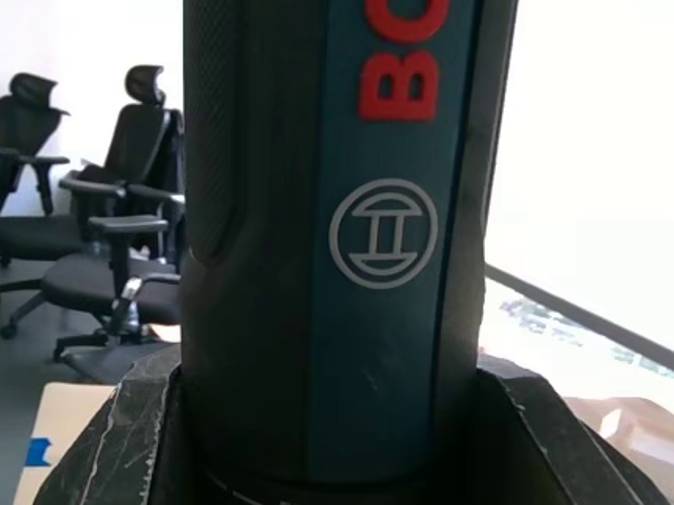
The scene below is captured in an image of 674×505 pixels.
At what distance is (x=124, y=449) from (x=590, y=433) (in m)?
0.052

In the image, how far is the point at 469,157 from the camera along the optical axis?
66 mm

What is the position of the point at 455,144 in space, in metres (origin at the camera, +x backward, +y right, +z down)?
(-0.065, 0.012, -0.011)

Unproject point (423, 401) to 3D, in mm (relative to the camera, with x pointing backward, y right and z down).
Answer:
(-72, 10, 17)

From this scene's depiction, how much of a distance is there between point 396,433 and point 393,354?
11mm

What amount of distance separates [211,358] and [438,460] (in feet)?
0.103

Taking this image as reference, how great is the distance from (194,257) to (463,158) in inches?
1.25

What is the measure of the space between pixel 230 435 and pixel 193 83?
0.041 m

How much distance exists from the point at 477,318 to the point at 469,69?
28 mm

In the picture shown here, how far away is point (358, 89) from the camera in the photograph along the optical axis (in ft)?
0.202

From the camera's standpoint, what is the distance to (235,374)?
0.228 feet

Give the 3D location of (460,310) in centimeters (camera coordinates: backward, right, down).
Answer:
(-7.1, 1.4, 0.7)

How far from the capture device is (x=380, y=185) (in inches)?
2.51

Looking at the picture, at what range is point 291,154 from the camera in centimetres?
6.2

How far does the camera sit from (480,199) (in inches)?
2.69

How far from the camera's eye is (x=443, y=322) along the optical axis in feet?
0.230

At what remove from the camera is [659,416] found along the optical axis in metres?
0.777

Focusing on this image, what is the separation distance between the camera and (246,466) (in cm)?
7.3
